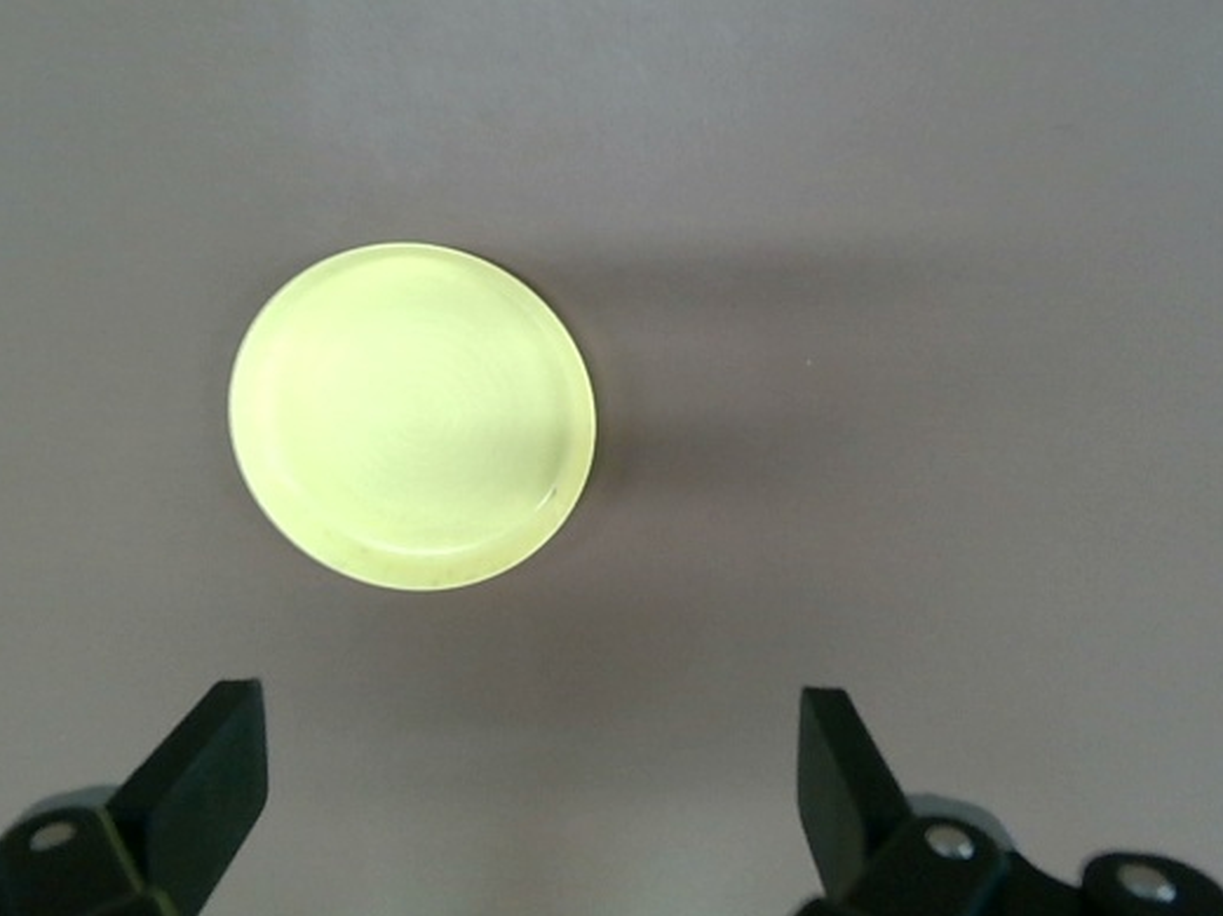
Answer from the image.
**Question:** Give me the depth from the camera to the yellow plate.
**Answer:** 472 millimeters

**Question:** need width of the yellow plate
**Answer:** 187 millimeters

